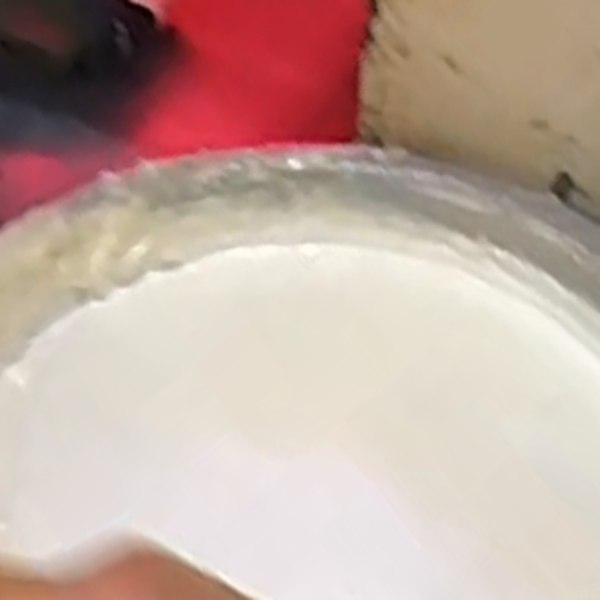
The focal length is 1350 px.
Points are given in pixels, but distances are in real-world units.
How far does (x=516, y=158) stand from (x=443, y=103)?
0.041 meters

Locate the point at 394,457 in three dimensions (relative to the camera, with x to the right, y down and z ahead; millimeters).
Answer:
(37, 62, 532)

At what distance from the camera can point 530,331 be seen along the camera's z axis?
578 mm

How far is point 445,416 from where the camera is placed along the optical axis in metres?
0.554

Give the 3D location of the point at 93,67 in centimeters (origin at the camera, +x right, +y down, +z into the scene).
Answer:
(-12.1, -13.6, 79.2)

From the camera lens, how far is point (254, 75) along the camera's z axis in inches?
32.02

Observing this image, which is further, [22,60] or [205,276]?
[22,60]

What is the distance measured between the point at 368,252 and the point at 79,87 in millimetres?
271

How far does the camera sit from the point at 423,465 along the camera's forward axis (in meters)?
0.533

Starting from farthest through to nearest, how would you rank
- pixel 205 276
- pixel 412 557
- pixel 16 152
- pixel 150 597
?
pixel 16 152
pixel 205 276
pixel 412 557
pixel 150 597

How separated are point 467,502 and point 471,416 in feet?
0.141

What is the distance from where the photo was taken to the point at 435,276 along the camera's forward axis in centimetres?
59.4

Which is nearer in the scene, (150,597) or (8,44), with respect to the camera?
(150,597)

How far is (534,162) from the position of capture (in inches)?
23.68

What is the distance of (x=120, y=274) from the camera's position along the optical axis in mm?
579

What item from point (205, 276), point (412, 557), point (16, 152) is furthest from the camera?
point (16, 152)

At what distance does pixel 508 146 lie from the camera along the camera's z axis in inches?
23.73

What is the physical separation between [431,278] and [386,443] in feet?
0.297

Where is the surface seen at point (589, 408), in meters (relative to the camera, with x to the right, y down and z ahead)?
(0.118, 0.044, 0.553)

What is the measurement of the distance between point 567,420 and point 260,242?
6.01 inches

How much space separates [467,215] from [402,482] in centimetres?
12.7

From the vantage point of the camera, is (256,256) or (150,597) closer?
(150,597)

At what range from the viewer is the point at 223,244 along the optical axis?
0.594 m
